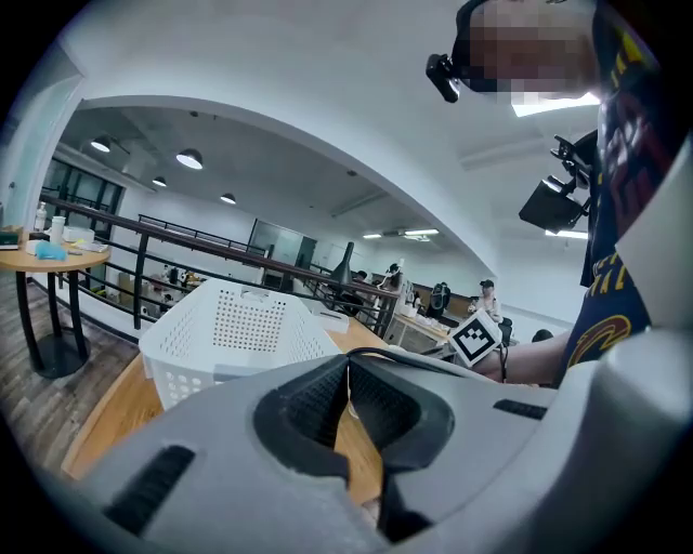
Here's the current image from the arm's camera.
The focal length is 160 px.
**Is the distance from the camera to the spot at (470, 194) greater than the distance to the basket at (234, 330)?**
yep

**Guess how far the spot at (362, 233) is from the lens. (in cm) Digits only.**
679.9

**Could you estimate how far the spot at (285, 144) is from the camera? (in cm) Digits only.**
310.5

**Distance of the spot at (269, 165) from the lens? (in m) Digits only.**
4.055

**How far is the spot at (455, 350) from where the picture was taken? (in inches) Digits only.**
9.0

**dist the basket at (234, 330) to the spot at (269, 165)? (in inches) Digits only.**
211.6

